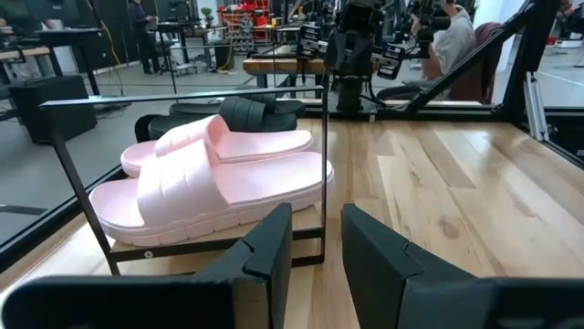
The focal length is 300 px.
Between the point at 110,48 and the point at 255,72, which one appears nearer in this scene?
the point at 255,72

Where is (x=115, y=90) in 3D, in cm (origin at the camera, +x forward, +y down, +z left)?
(430.7, -113.1, 262.1)

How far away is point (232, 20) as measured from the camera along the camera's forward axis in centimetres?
527.3

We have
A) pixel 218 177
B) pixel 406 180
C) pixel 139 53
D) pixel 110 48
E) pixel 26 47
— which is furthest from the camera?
pixel 139 53

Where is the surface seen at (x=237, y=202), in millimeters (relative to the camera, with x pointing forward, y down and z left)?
(272, 32, 52)

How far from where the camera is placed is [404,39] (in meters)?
0.505

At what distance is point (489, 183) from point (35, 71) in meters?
4.232

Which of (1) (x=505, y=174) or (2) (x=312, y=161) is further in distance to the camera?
(1) (x=505, y=174)

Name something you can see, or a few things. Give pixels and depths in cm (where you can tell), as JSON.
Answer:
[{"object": "pink slides", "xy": [211, 174], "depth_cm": 26.0}, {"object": "person", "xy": [452, 41]}]

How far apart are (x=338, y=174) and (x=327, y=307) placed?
0.246 m

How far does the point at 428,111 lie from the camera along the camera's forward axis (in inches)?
27.73

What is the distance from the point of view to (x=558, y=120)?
64.9 centimetres

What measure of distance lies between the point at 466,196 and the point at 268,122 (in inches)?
12.37

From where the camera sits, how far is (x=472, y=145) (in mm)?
564

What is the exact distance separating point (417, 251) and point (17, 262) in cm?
42.2

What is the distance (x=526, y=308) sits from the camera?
0.036 metres

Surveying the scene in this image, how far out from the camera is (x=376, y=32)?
509 mm

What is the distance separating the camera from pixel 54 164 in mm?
2698
